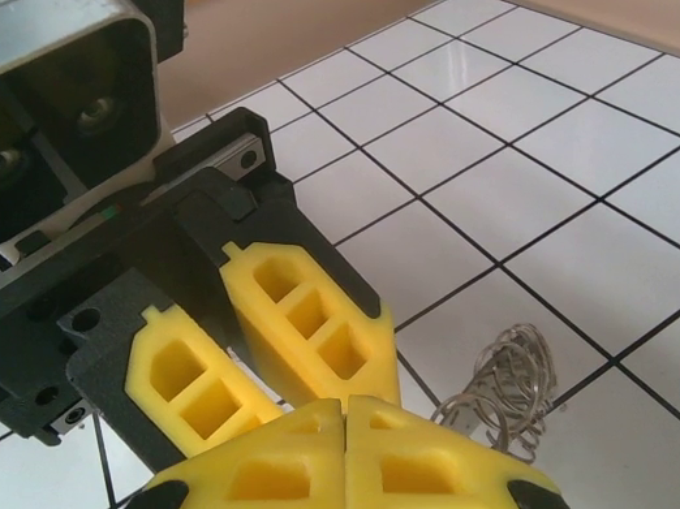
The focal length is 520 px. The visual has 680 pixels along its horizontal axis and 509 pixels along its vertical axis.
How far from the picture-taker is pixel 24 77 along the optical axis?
0.076m

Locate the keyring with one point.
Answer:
(504, 388)

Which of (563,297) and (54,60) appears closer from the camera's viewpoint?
(54,60)

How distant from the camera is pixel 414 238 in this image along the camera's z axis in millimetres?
410

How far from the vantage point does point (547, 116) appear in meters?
0.475

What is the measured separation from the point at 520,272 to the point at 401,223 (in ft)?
0.343

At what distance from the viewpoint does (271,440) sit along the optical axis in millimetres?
75

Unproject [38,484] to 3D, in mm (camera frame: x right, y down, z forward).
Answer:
(-199, 152, 339)

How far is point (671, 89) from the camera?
18.15 inches

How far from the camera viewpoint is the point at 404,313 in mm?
366

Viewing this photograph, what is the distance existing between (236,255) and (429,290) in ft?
0.876

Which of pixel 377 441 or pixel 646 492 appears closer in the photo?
pixel 377 441

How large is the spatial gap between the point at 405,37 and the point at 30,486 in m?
0.602

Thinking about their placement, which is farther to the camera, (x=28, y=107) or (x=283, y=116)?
(x=283, y=116)

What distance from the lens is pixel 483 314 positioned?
1.150ft

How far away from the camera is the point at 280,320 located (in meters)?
0.118

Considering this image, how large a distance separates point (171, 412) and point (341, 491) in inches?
2.14

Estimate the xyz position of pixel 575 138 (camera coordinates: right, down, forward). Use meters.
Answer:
(0.205, -0.101, 0.446)
